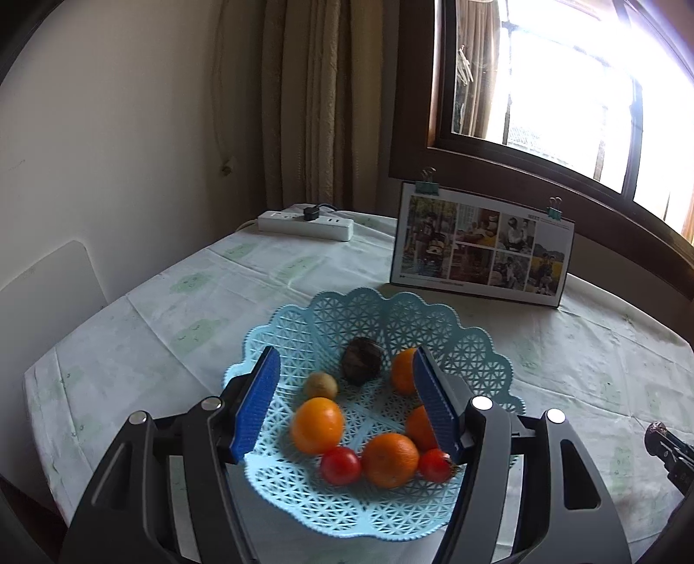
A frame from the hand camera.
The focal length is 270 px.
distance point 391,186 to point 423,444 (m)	0.792
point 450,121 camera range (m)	0.713
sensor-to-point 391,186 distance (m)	0.816
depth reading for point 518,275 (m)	0.336
